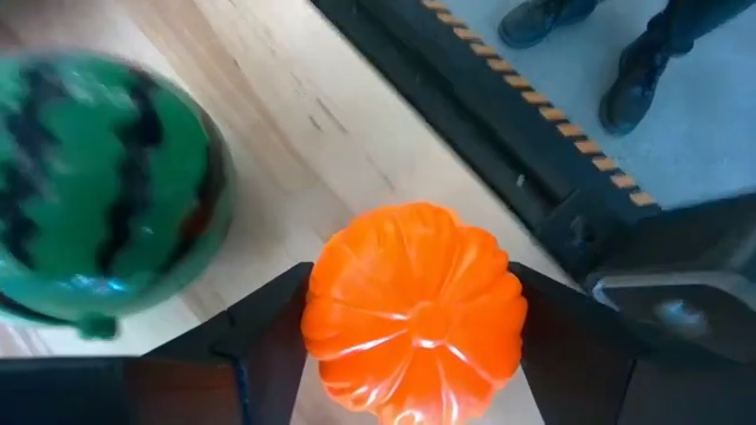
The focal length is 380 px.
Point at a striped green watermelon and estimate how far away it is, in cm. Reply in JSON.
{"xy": [100, 190], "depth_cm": 6.8}
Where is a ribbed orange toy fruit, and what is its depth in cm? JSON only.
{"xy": [414, 309], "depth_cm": 8.4}
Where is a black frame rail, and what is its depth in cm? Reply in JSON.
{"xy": [520, 155], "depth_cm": 11.8}
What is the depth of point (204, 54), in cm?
12.3
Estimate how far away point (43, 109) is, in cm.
6.6
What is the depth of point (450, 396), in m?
0.084
